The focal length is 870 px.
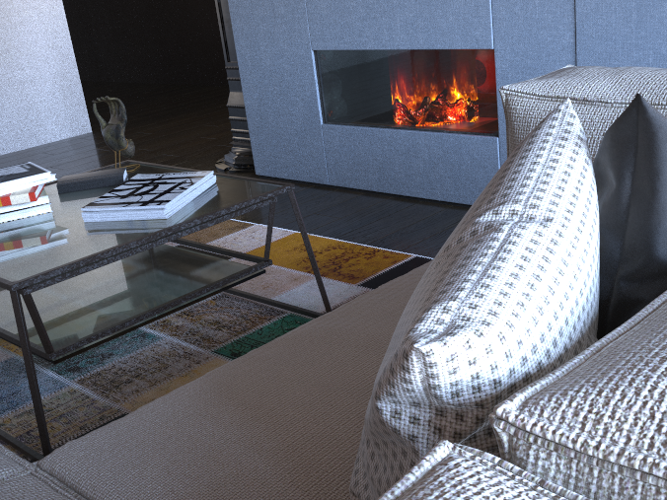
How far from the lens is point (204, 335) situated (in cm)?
238

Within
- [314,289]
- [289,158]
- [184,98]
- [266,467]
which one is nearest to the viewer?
[266,467]

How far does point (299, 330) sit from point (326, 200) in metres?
2.14

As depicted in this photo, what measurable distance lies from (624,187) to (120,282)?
1665mm

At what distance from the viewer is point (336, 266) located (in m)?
2.77

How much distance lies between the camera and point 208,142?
4989 mm

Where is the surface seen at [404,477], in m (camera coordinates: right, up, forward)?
(0.04, -0.14, 0.53)

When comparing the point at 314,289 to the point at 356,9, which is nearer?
the point at 314,289

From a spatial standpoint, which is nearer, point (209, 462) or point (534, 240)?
point (534, 240)

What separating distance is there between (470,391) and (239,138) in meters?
3.76

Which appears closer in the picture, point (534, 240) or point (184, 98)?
point (534, 240)

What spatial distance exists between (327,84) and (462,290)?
9.74 feet

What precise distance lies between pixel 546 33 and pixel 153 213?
4.70 feet

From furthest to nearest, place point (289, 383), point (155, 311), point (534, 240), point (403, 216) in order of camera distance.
point (403, 216) → point (155, 311) → point (289, 383) → point (534, 240)

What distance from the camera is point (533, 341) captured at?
0.67 meters

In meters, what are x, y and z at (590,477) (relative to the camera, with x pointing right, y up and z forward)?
(0.16, -0.14, 0.54)

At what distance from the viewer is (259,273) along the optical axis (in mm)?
2253

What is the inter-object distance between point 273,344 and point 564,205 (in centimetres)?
69

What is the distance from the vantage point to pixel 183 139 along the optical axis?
516 centimetres

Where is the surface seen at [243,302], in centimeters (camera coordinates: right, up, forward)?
(-27, -15, 258)

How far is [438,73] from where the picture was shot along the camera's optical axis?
3145 millimetres

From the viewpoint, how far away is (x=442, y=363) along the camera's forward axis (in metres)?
0.61

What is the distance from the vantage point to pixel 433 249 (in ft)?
9.34
